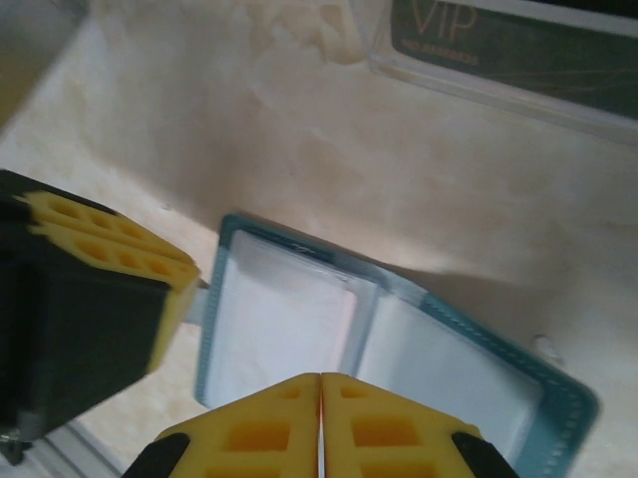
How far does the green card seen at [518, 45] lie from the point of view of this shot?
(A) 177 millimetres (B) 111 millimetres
B
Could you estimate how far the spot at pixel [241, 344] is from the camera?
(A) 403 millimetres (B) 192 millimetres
B
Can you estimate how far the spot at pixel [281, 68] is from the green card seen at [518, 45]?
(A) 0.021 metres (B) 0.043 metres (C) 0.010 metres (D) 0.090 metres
D
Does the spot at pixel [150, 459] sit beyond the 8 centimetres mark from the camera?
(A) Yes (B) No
B
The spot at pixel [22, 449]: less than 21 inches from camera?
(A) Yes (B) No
A
